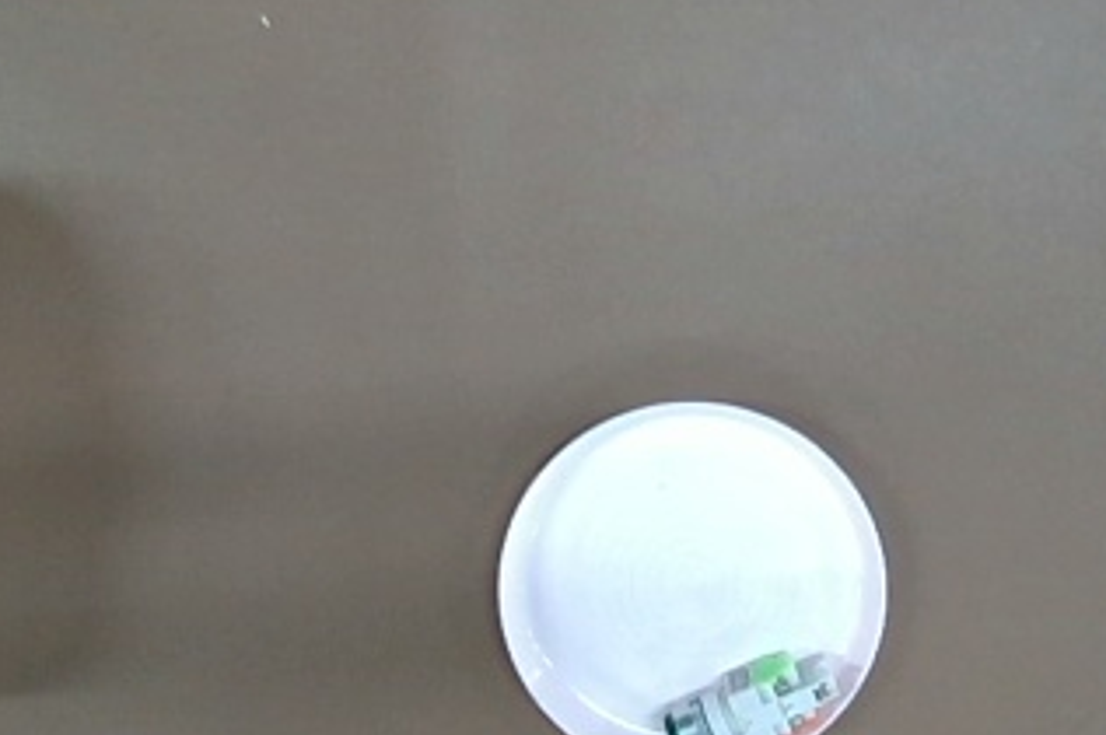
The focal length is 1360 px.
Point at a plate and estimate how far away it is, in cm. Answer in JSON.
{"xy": [687, 544], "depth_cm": 65.5}
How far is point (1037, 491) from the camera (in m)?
0.65
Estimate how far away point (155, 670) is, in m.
0.68
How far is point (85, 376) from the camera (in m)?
0.66
